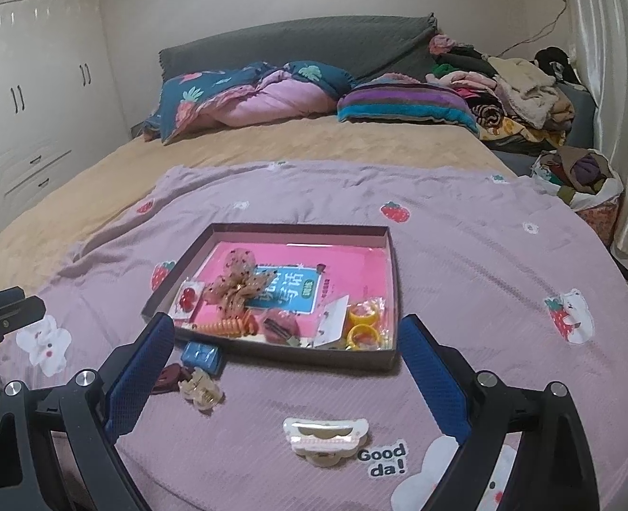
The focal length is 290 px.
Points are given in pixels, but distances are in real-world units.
Work out how far the spot at pixel (513,151) is from the spot at pixel (147,255). -> 70.3 in
Between the spot at pixel (325,296) and the spot at pixel (513,151), which is further from where the shot was taken? -> the spot at pixel (513,151)
Any idea how far the spot at pixel (325,296) is from the spot at pixel (258,136)? -> 37.0 in
Could you figure out which of the spot at pixel (484,192) and the spot at pixel (460,224) is farther away? -> the spot at pixel (484,192)
Camera distance of the spot at pixel (147,255)? -> 18.5 in
